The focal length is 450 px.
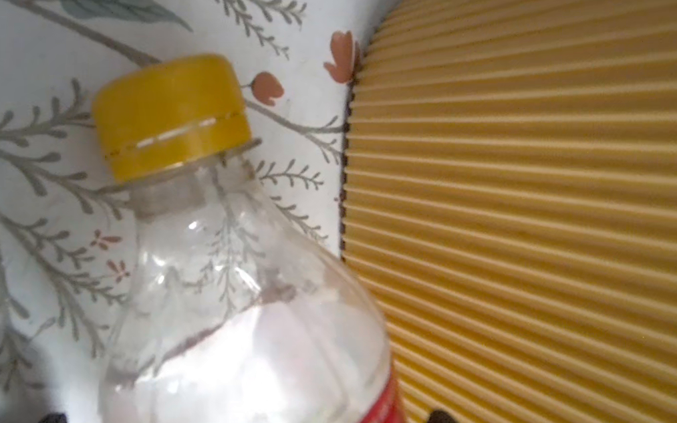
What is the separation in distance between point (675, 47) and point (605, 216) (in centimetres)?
3.1

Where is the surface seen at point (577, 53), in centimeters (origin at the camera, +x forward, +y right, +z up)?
(10.7, 4.9, 3.2)

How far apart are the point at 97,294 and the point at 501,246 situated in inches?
3.75

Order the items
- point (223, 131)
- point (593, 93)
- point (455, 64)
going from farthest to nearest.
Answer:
point (455, 64) → point (593, 93) → point (223, 131)

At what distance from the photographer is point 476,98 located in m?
0.120

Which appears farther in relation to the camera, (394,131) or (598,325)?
(394,131)

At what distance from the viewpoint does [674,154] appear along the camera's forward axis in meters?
0.094

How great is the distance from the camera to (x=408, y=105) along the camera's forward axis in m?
0.135

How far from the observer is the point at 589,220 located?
10.4 cm

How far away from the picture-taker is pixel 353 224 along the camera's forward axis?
151 millimetres

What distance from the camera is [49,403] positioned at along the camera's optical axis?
0.299 ft

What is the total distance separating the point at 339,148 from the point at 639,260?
0.261 ft

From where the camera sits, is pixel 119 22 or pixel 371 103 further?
pixel 371 103

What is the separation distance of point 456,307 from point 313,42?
8.0 centimetres

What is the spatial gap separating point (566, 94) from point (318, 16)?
0.222 ft

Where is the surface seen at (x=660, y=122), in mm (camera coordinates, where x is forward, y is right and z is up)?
(96, 56, 16)

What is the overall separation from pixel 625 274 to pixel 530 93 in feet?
0.129

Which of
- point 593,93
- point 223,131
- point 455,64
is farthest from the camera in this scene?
point 455,64

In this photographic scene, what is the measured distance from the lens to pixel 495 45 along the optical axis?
0.397 ft

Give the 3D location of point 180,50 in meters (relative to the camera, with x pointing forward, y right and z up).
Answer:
(0.103, -0.039, 0.037)

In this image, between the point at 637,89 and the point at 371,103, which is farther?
the point at 371,103

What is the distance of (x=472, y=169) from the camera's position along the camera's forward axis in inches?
4.77

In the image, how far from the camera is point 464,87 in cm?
12.4
